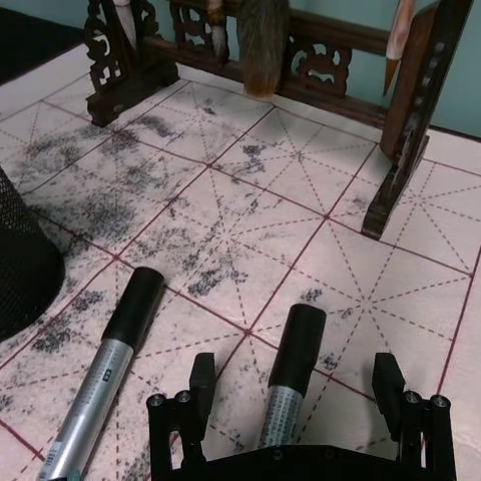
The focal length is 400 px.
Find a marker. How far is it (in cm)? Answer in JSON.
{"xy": [68, 456], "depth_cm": 16.7}
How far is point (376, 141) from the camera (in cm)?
33.2
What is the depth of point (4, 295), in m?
0.202
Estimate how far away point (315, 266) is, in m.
0.248
